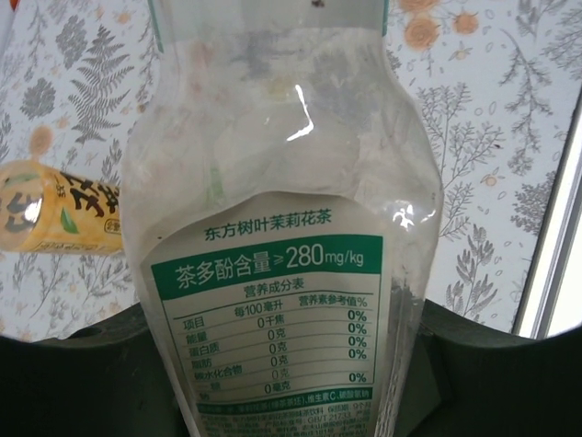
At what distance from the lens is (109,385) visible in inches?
2.28

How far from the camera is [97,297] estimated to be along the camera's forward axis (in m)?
0.413

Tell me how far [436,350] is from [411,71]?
324 millimetres

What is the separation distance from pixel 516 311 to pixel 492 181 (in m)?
0.107

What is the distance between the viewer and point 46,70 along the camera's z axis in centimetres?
48.4

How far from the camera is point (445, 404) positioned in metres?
0.065

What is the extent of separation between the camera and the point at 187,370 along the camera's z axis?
0.072 m

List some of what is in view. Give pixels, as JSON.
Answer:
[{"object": "slim bottle", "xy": [282, 182]}, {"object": "smooth printed film label", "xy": [272, 320]}]

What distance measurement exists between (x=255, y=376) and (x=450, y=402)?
3.6 centimetres

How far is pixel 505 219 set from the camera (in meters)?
0.298

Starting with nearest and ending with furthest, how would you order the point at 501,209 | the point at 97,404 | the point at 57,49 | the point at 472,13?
the point at 97,404
the point at 501,209
the point at 472,13
the point at 57,49

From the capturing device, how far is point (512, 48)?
12.26 inches

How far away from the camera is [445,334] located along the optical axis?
7.1cm

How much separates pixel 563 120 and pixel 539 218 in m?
0.083

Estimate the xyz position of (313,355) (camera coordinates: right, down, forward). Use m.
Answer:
(0.004, 0.027, 0.069)

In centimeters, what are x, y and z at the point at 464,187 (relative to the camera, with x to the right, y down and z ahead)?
(14.9, -2.7, 31.0)

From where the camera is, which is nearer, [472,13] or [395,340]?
[395,340]

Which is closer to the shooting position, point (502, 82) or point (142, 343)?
point (142, 343)
